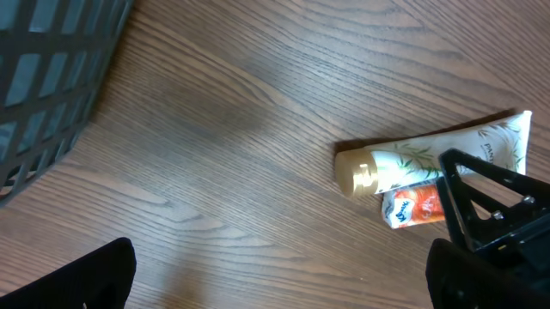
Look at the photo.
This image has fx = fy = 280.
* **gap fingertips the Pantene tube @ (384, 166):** 19.5cm
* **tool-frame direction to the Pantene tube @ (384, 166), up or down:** down
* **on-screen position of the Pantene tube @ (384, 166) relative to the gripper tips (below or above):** above
